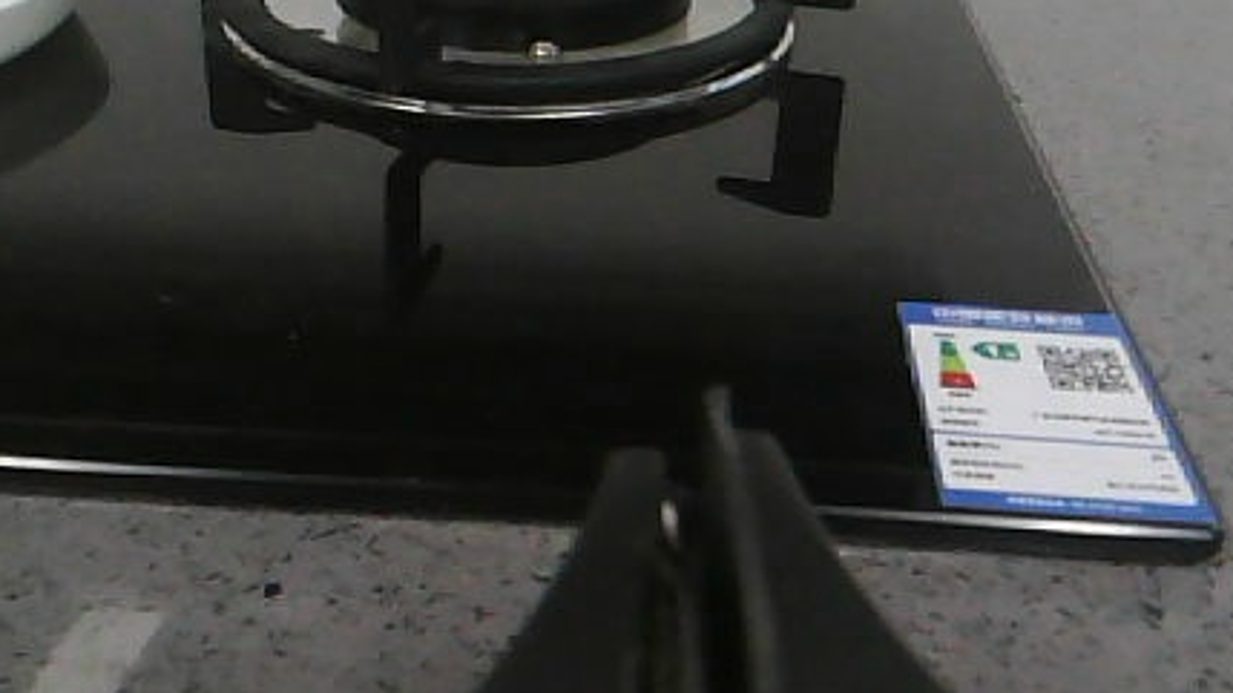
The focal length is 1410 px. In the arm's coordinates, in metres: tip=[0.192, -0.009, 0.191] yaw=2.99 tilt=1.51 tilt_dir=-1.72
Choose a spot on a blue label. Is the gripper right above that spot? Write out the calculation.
Blue label: pixel (1044, 406)
Spot straight below the gripper: below the picture
Error right in the picture ~ 0.067 m
Error up in the picture ~ 0.131 m
Picture right, in the arm's axes = (cos(yaw), sin(yaw)) = (cos(2.99), sin(2.99)) = (-0.989, 0.151)
Picture up, in the arm's axes = (-sin(yaw), cos(yaw)) = (-0.151, -0.989)
Move = error right * picture right + error up * picture up = 0.067 * (-0.989, 0.151) + 0.131 * (-0.151, -0.989) = (-0.086, -0.119) m
Goal = tip + move = (0.192, -0.009) + (-0.086, -0.119) = (0.106, -0.128) m
Length of the move = sqrt((-0.086)**2 + (-0.119)**2) = 0.147 m
Lined up (within 0.02 m)? 0.147 >= 0.02, so no
